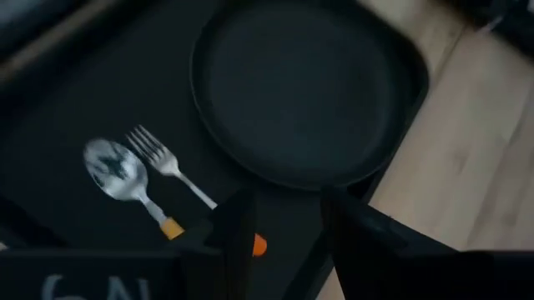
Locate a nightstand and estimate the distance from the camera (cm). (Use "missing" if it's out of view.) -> missing
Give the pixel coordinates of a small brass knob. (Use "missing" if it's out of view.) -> missing
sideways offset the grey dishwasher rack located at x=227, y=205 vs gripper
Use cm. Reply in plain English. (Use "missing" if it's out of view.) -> missing
